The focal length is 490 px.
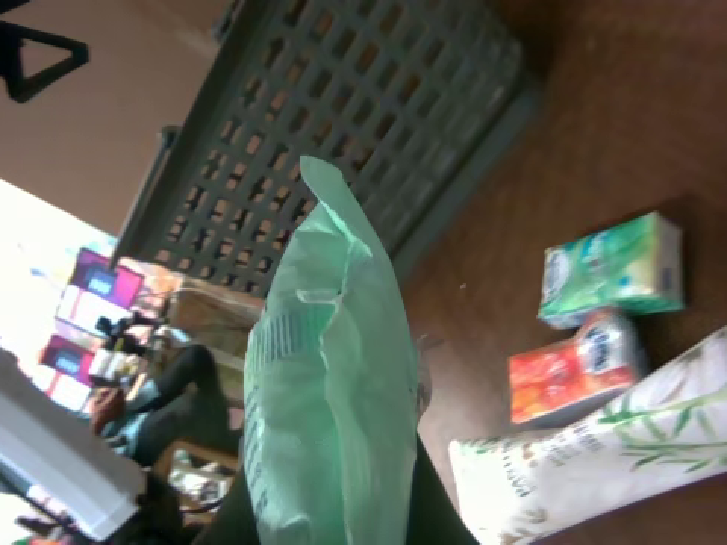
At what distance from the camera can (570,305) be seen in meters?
0.303

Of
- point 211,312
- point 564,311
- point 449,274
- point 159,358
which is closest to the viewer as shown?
point 564,311

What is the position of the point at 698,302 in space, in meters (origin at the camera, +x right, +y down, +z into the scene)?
(0.173, 0.015, 0.266)

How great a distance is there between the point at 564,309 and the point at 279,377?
25.7 cm

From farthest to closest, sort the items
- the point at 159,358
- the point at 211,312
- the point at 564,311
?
the point at 211,312 → the point at 159,358 → the point at 564,311

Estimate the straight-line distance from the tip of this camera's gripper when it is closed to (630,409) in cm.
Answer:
17.8

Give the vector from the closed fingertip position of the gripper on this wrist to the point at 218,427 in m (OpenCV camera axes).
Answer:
(-0.545, 0.557, 1.740)

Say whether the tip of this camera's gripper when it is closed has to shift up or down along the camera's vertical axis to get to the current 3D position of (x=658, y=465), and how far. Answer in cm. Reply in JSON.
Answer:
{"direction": "down", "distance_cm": 5.0}

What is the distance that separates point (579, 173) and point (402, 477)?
1.169ft

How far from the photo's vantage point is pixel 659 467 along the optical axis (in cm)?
22.4

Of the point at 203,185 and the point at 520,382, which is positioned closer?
the point at 520,382

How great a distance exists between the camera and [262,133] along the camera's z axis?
0.421 meters

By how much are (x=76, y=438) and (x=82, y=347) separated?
2324 millimetres

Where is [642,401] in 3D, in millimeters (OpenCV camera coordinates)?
(119, 55, 219)

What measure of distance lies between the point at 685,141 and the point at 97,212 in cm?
90.3

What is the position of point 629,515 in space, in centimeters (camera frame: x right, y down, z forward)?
(12.9, 11.8, 24.7)

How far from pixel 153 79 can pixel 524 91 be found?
0.649 metres

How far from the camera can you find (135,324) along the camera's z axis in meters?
2.332

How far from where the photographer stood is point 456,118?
0.454 metres

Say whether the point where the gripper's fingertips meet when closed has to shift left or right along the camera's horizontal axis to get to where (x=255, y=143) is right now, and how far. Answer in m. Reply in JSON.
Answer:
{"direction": "left", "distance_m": 0.088}

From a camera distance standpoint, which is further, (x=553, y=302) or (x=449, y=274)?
(x=449, y=274)

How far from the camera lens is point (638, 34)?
39.5cm

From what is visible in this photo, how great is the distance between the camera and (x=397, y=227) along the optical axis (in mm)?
502

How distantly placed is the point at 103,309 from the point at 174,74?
6.383 ft

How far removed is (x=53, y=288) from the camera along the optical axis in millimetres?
2538

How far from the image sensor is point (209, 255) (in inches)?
18.43

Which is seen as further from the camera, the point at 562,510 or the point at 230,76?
the point at 230,76
